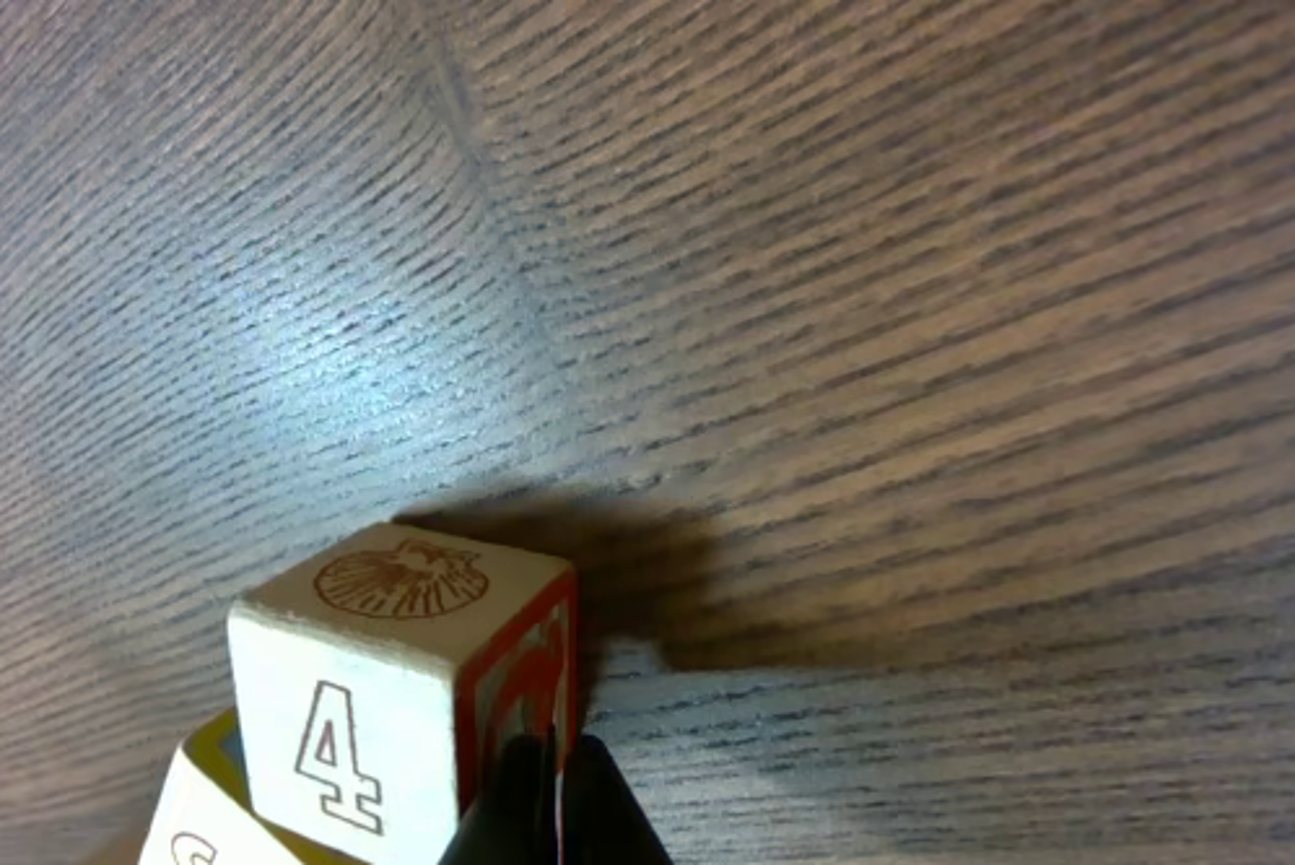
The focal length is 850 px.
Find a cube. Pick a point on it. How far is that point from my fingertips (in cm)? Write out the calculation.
Where the fingertips would meet: pixel (555, 774), depth ~ 9.5 cm
Cube: pixel (406, 637), depth ~ 8.7 cm
Ahead = object depth - fingertip depth = 8.7 - 9.5 = -0.8 cm
Right of the fingertips ~ -1.5 cm
Down from the fingertips ~ -1.7 cm
Straight-line distance = sqrt(ahead**2 + right**2 + down**2) = sqrt((-0.8)**2 + (-1.5)**2 + (-1.7)**2) = 2.4 cm
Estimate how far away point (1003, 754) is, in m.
0.09
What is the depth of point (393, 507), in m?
0.12
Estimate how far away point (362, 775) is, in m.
0.09
